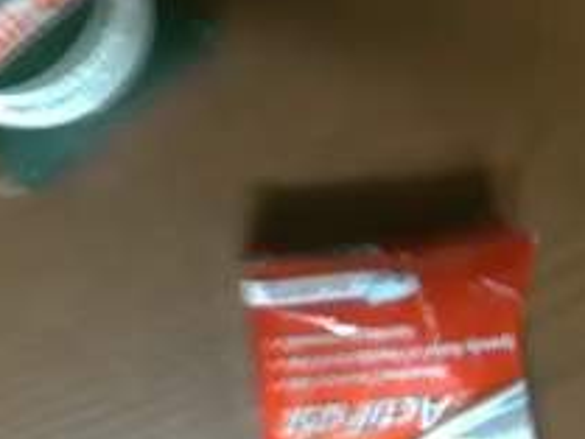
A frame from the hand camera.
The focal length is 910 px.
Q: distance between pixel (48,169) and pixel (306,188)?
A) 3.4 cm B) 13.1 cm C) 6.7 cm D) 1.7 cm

C) 6.7 cm

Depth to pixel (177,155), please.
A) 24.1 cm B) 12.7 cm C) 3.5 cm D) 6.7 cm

A) 24.1 cm

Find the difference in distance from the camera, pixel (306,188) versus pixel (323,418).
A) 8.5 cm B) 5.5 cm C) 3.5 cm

C) 3.5 cm

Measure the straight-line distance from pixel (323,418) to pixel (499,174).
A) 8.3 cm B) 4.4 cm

A) 8.3 cm

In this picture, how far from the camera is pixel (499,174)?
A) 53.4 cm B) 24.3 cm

B) 24.3 cm

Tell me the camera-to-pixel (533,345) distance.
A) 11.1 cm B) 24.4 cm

B) 24.4 cm

